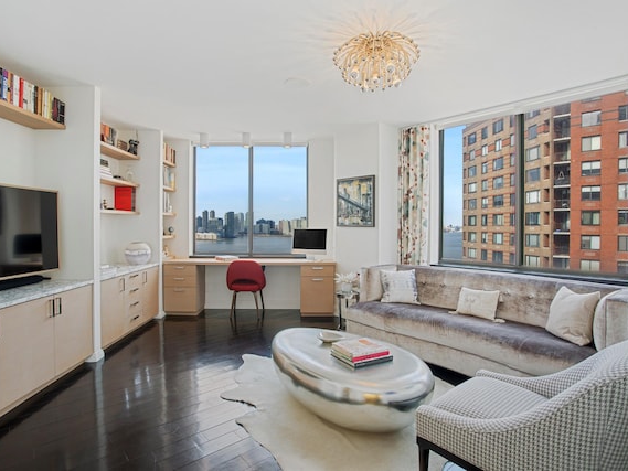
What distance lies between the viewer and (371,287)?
4056mm

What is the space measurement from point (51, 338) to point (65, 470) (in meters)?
1.27

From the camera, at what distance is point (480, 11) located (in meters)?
2.13

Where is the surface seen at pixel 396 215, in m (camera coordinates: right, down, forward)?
(1.09, -0.26, 4.65)

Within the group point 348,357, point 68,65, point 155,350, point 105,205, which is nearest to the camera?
point 348,357

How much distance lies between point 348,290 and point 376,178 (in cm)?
148

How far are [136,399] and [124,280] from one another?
169 cm

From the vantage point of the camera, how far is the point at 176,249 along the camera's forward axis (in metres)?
5.41

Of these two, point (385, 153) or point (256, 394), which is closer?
point (256, 394)

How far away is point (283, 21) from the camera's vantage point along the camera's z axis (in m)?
2.20

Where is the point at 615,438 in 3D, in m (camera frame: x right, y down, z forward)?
(1.05, 0.71, 1.25)

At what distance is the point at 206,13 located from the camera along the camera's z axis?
83.1 inches

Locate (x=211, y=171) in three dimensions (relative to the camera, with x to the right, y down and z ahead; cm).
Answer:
(-168, -105, 569)

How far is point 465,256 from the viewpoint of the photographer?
14.4 ft

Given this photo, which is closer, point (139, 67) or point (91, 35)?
point (91, 35)

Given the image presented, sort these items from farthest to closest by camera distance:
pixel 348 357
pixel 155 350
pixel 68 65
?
pixel 155 350, pixel 68 65, pixel 348 357

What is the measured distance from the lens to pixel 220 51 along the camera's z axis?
8.45 ft

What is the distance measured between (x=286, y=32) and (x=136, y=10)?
36.0 inches

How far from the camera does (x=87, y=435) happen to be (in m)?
2.10

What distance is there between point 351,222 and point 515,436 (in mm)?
3571

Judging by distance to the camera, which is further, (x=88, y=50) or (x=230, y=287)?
(x=230, y=287)

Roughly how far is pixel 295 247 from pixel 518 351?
3235mm

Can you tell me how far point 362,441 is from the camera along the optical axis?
2.06 metres
